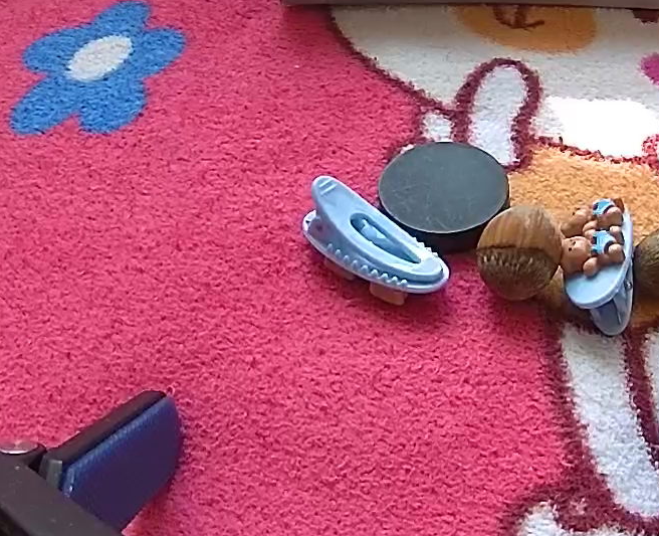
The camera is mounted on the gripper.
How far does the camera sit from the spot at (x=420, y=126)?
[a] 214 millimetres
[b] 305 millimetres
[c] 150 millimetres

a

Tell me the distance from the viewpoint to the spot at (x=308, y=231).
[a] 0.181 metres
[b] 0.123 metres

a

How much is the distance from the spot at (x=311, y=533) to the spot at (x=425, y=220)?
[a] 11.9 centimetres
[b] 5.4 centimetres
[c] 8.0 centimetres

c

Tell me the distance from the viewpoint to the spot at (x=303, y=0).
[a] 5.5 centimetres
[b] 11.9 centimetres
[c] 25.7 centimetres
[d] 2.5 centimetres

c

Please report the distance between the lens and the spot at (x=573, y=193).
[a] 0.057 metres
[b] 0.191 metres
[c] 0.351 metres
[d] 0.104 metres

b

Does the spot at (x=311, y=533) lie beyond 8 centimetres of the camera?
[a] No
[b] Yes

b

